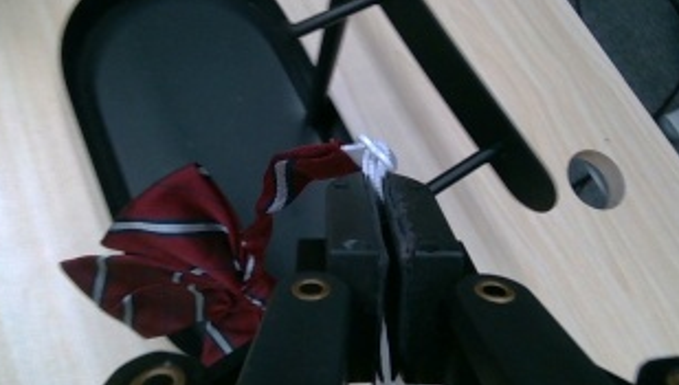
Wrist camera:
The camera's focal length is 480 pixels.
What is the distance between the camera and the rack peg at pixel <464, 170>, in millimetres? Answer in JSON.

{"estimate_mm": 154}

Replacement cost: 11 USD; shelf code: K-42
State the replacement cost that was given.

11 USD

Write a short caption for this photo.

Gripper holding a striped tie by its cord

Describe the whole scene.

A black gripper holds a white cord tied to a dark red fabric piece with grey and dark stripes, which looks like a bow tie. Behind it, a black stand with a rounded tray-like base and thin rods lies on a light wood surface. A round hole is cut in the wood, and a dark floor shows in the upper right corner.

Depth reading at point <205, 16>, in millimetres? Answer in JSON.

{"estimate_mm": 355}

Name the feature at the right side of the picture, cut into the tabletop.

A round hole

